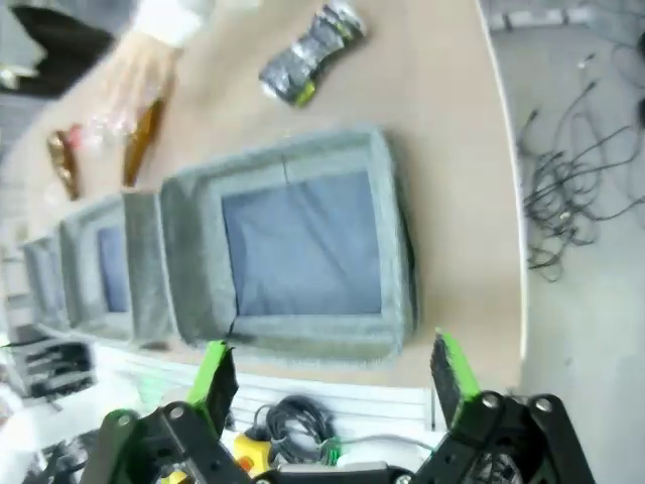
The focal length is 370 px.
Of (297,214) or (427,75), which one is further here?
(297,214)

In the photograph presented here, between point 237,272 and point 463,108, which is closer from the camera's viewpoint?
point 463,108

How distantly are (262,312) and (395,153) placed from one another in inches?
9.93

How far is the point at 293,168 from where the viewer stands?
411 mm

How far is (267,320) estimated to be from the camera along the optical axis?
17.90 inches

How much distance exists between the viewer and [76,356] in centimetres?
193.7

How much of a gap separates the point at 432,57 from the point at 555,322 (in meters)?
1.014

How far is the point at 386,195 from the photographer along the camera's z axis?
1.030 ft

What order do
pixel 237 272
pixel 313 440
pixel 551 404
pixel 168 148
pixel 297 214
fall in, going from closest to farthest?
1. pixel 551 404
2. pixel 297 214
3. pixel 237 272
4. pixel 168 148
5. pixel 313 440

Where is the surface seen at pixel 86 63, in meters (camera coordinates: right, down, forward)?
(-0.905, -0.711, 1.060)

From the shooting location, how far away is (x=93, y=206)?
19.70 inches

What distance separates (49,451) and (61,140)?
0.764 m

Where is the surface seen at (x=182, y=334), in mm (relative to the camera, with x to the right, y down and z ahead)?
(-175, 107, 426)

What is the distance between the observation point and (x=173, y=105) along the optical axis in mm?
510

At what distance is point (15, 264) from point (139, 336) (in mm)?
2624

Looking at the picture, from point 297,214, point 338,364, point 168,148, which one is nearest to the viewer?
point 338,364

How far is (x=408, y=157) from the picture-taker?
0.365 m

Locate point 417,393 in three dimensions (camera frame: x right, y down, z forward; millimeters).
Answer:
(147, 225, 526)

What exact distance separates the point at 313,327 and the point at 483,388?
207 millimetres

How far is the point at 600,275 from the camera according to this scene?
0.920 meters

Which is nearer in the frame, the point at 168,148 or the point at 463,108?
the point at 463,108

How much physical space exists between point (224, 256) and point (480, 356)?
1.104 feet

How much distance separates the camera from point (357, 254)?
15.49 inches
